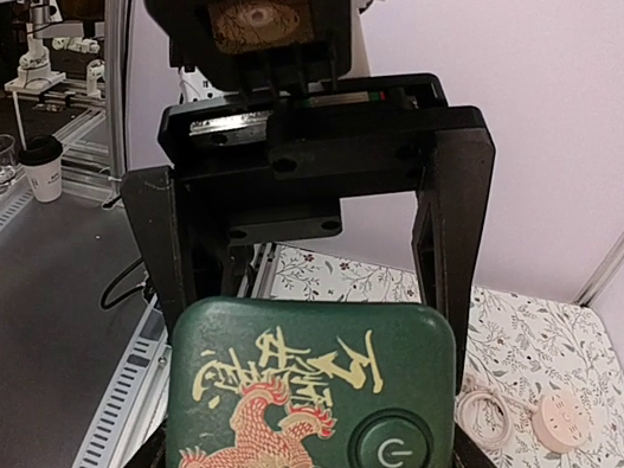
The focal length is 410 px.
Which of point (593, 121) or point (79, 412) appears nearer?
point (79, 412)

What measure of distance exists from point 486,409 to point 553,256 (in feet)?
1.260

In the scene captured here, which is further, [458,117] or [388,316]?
[458,117]

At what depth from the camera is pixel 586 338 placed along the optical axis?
665mm

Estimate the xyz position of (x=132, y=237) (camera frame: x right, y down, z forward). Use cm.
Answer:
(-30.5, 0.7, 64.0)

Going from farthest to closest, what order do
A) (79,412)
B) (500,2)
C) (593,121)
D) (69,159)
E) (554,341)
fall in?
(69,159) → (554,341) → (593,121) → (500,2) → (79,412)

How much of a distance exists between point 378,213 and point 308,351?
65.5cm

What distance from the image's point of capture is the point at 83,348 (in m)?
0.462

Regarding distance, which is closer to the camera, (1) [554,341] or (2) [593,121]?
(2) [593,121]

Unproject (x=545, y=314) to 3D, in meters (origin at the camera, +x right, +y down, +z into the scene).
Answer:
(0.460, 0.160, 0.697)

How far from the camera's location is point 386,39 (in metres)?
0.533

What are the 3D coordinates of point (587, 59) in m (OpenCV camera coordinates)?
(0.438, -0.271, 0.494)

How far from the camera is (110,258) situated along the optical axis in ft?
1.941

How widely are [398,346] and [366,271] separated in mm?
634

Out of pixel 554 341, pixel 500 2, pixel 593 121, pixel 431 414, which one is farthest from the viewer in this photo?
pixel 554 341

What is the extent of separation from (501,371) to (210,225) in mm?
587

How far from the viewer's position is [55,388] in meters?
0.408

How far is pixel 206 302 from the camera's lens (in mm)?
78

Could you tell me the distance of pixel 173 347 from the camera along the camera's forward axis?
0.076 m

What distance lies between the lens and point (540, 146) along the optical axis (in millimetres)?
598

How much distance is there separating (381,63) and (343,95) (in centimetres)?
48.5

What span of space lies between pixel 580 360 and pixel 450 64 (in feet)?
1.889

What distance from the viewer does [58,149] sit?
0.632 metres
